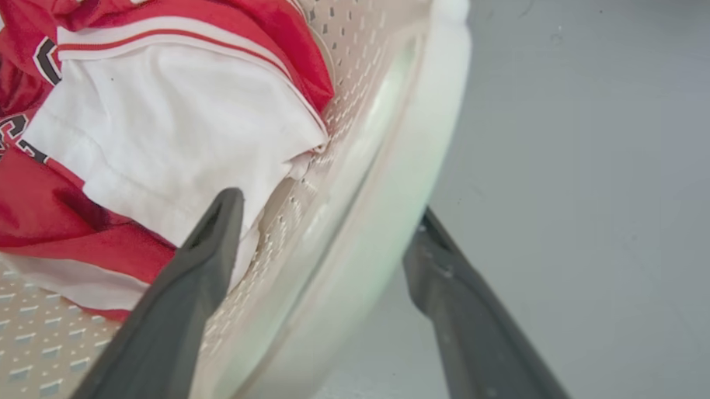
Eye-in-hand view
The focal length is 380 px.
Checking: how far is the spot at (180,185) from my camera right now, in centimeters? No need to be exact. The spot at (180,185) sits about 21 cm away.
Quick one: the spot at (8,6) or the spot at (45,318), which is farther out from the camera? The spot at (8,6), I'd say.
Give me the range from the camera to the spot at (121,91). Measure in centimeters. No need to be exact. About 20 cm.
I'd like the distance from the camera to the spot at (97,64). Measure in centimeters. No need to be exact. About 20 cm from the camera.
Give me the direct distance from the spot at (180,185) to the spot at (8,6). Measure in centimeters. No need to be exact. It comes to 16 cm.
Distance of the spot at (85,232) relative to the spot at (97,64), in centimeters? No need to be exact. It comes to 10 cm.
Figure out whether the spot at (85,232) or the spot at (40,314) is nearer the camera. The spot at (40,314), I think.
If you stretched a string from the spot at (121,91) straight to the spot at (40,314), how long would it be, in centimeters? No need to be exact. I'd say 12 cm.
